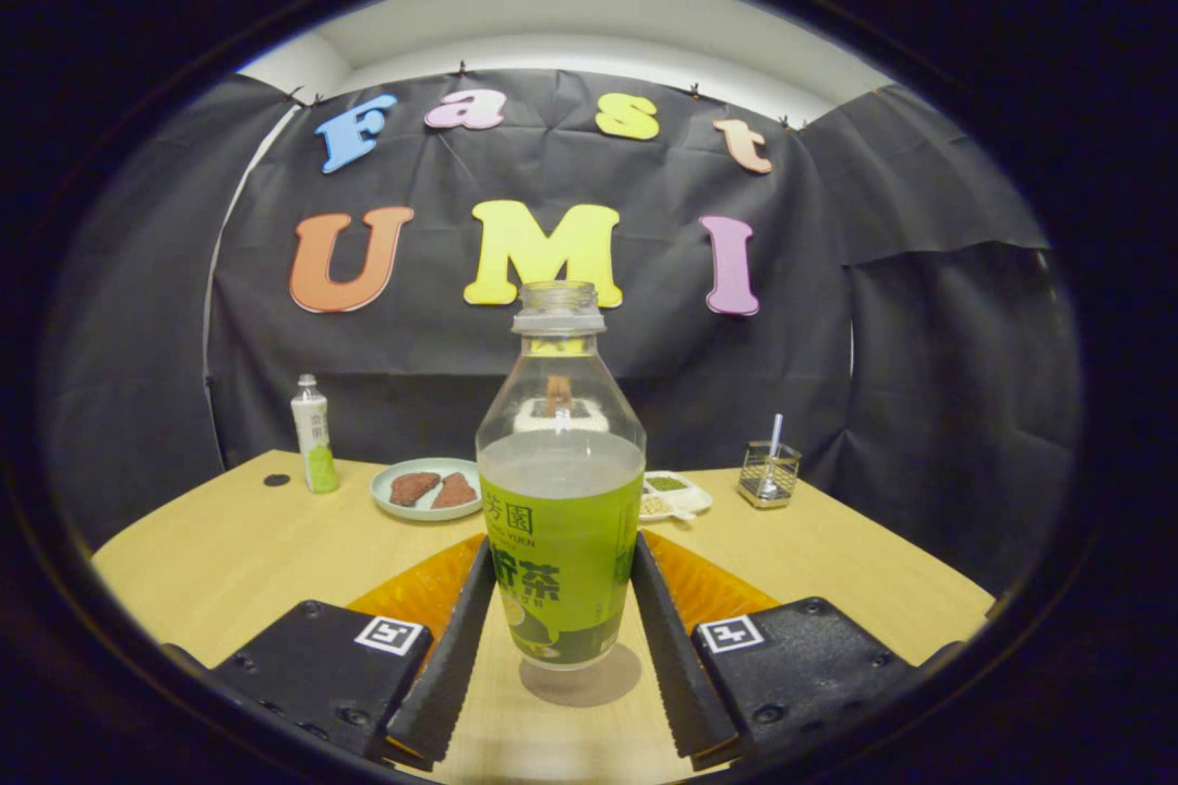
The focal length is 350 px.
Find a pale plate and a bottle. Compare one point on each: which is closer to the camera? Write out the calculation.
Pale plate: at (428, 465), depth ~ 61.7 cm
Bottle: at (559, 439), depth ~ 10.8 cm
Compare the depths: 10.8 < 61.7
Closer to the camera: bottle
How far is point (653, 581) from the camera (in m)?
0.10
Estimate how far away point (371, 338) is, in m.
0.66
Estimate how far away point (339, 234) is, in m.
0.61
